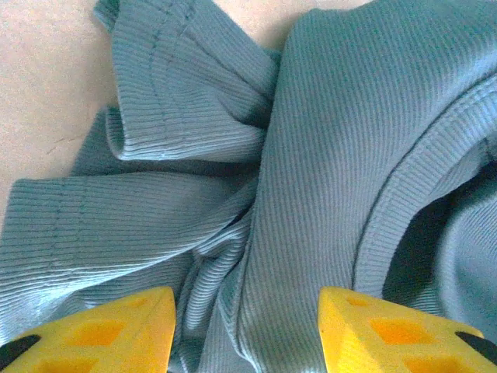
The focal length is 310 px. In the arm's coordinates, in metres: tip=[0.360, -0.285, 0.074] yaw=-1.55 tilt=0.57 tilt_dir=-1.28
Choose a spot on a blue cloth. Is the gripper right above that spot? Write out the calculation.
Blue cloth: at (326, 155)
Going straight down, the gripper lands at: (214, 269)
Offset right in the image ≈ 0.033 m
Offset up in the image ≈ 0.041 m
Image right, in the arm's axes = (cos(yaw), sin(yaw)) = (cos(-1.55), sin(-1.55)) = (0.021, -1.000)
Image up, in the arm's axes = (-sin(yaw), cos(yaw)) = (1.000, 0.021)
Move = offset right × image right + offset up × image up = 0.033 × (0.021, -1.000) + 0.041 × (1.000, 0.021) = (0.042, -0.032) m
Target = tip + move = (0.360, -0.285) + (0.042, -0.032) = (0.402, -0.317) m
Length of the move = √(0.042² + (-0.032)²) = 0.053 m
Lined up (within 0.02 m)? 0.053 ≥ 0.02, so no
